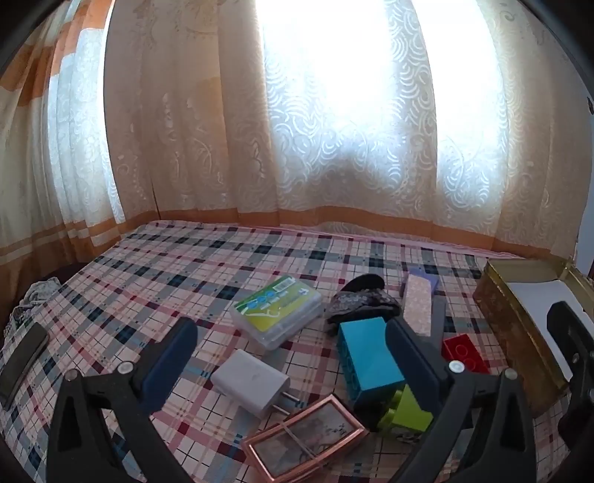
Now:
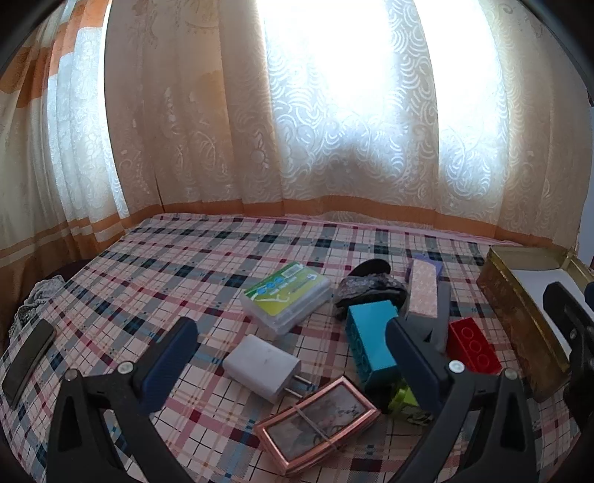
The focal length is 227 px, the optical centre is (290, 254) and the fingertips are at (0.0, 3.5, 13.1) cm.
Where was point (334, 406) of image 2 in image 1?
[322, 425]
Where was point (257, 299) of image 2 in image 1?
[247, 313]
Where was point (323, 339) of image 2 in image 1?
[314, 355]
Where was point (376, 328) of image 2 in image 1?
[367, 346]
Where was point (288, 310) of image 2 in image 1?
[279, 325]
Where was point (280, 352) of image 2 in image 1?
[268, 368]
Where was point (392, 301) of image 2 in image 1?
[385, 317]
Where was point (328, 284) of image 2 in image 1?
[320, 299]
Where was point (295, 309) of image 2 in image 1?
[286, 324]
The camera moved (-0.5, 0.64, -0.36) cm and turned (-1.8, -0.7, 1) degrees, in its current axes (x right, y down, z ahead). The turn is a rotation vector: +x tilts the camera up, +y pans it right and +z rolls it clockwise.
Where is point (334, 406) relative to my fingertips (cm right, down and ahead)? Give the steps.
In image 1: (322, 425)
Lens distortion: too large to triangulate
Estimated depth ≈ 12.0 cm
Right of the camera ≈ 2.9 cm
Down from the camera ≈ 9.8 cm
From the fingertips = (right, down, depth) - fingertips = (2.9, 9.8, 12.0) - (0.0, 3.5, 13.1) = (2.9, 6.3, -1.1) cm
Between the fingers? no
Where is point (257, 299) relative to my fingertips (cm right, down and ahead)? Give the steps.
In image 1: (247, 313)
Lens distortion: small
Without the rotation = (247, 313) rotated by (1.8, 0.7, -1) degrees = (251, 306)
Shift in y = 306 - 299 = 7 px, too small to triangulate
Estimated depth ≈ 19.8 cm
Right of the camera = (x - centre x) * depth / focal length = (257 - 290) * 19.8 / 227 = -2.9 cm
Down from the camera = (y - centre y) * depth / focal length = (299 - 254) * 19.8 / 227 = 3.9 cm
From the fingertips = (right, down, depth) - fingertips = (-2.9, 3.9, 19.8) - (0.0, 3.5, 13.1) = (-2.9, 0.4, 6.7) cm
Between the fingers? no
